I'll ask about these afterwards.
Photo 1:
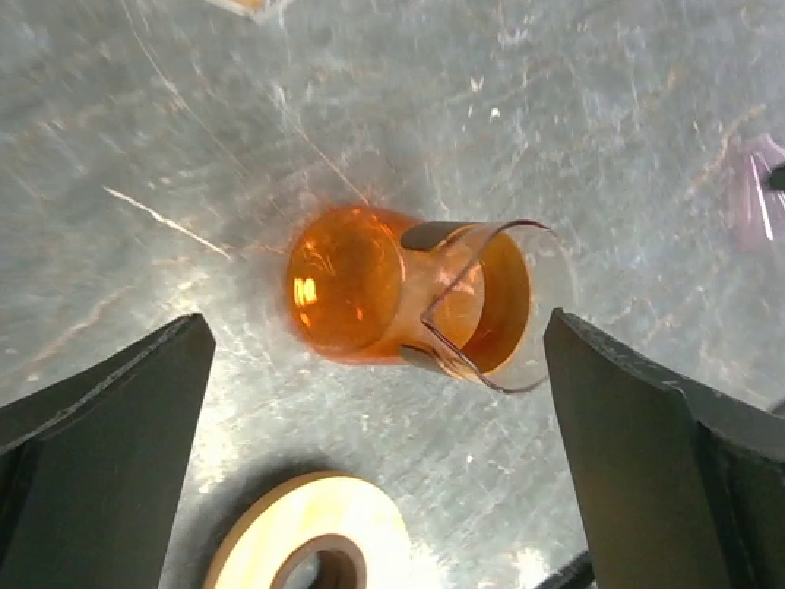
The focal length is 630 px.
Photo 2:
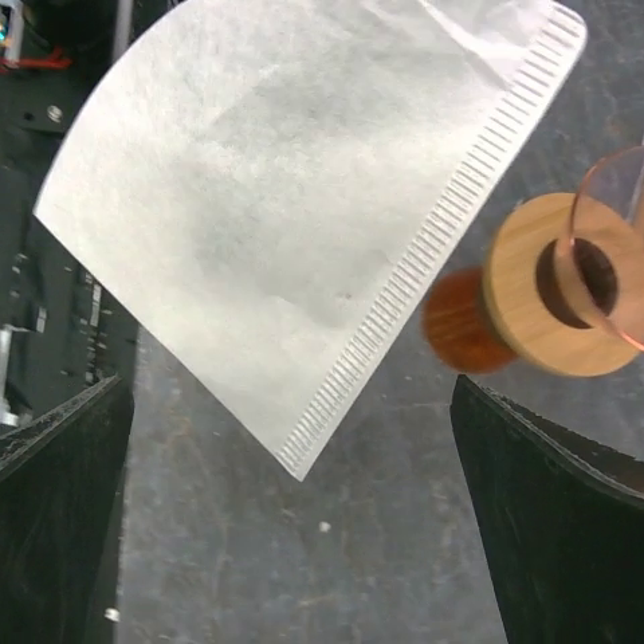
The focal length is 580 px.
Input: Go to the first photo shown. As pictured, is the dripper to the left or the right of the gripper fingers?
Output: left
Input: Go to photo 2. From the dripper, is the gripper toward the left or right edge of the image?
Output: left
